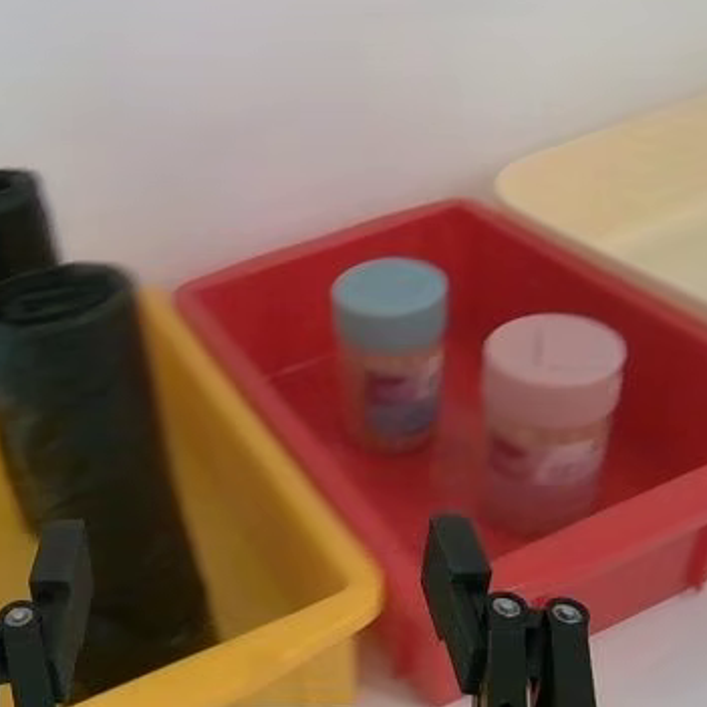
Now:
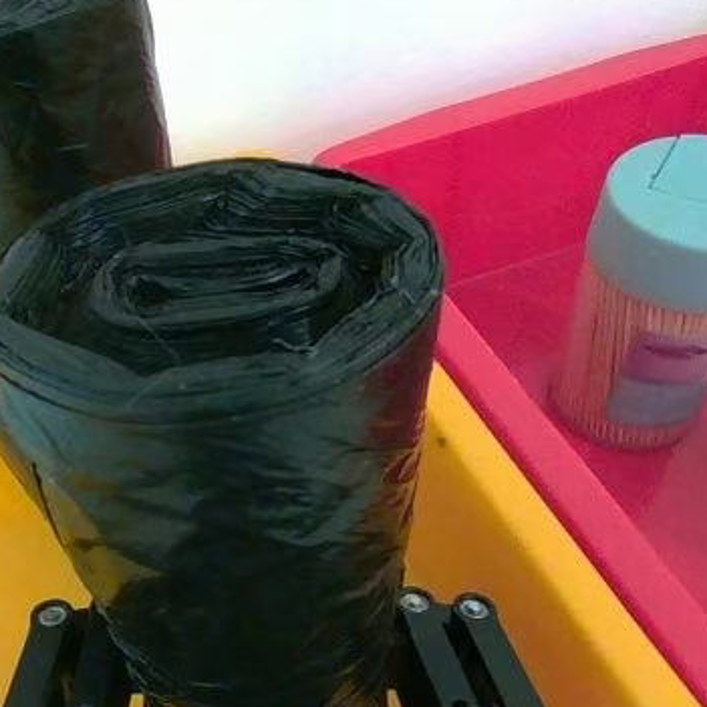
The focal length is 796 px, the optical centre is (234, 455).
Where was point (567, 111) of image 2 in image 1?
[333, 257]
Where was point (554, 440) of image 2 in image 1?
[287, 419]
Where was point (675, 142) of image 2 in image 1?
[370, 266]
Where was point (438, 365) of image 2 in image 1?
[229, 391]
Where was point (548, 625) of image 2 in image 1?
[276, 507]
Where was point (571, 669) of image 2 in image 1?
[287, 527]
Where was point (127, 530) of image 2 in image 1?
[20, 382]
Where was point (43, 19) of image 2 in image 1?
out of view
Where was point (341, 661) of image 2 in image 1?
[120, 460]
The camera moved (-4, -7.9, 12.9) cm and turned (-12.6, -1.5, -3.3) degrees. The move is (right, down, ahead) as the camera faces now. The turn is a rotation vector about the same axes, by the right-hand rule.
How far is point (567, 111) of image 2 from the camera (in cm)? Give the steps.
Match in image 1: (333, 257)
Lens distortion: small
Corrected for the turn = (333, 257) rotated by (12.6, 1.5, 3.3) degrees = (381, 63)
Parallax in x = 381 - 567 = -186 px
Pixels from centre = 381 - 234 = 147 px
Depth = (focal length * move right - pixels from centre * move ahead) / parallax = (796 * (-4) - 147 * 12.9) / (-186) = (-3184 - 1896.3) / (-186) = -5080.3 / (-186) = 27.3 cm
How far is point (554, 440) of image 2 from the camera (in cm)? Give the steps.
Match in image 1: (287, 419)
Lens distortion: small
Corrected for the turn = (287, 419) rotated by (12.6, 1.5, 3.3) degrees = (317, 243)
Parallax in x = 317 - 554 = -237 px
Pixels from centre = 317 - 234 = 83 px
Depth = (focal length * move right - pixels from centre * move ahead) / parallax = (796 * (-4) - 83 * 12.9) / (-237) = (-3184 - 1070.7) / (-237) = -4254.7 / (-237) = 18.0 cm
